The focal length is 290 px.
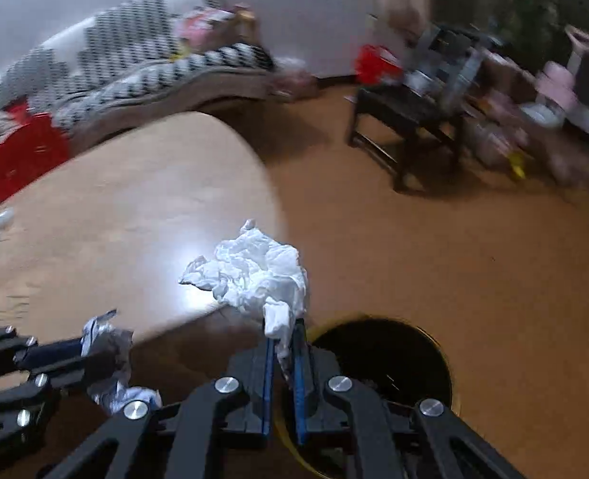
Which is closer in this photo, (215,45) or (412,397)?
(412,397)

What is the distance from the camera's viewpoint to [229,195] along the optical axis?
1.031ft

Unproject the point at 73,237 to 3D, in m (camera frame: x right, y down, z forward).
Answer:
(-0.280, -0.007, 0.296)

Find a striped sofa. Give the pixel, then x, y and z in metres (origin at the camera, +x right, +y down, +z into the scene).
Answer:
(138, 63), at (-0.793, -0.932, 1.166)

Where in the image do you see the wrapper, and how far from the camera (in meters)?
(107, 340), 0.137 meters

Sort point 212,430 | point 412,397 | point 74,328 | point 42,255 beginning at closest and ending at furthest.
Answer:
1. point 212,430
2. point 74,328
3. point 42,255
4. point 412,397

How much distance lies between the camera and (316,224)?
92.3 centimetres

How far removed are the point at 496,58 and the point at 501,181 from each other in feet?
1.791

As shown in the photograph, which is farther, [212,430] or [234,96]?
[234,96]

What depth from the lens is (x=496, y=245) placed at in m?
0.801

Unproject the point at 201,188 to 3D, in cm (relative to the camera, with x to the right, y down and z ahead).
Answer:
(-11.0, -6.1, 33.1)

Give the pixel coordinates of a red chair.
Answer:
[26, 154]

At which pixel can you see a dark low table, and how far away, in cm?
(410, 125), 87.0 cm

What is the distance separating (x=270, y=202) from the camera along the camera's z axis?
299 millimetres

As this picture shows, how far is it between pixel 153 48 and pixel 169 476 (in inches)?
66.96

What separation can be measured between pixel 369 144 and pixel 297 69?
0.940 metres

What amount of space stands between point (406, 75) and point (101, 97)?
4.302 feet

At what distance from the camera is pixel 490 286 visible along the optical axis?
0.698 m

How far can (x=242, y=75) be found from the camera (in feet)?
3.308

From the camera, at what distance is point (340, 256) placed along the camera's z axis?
0.822 meters

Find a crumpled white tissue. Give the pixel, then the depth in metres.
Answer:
(255, 273), 0.129 metres

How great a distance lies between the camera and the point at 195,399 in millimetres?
67
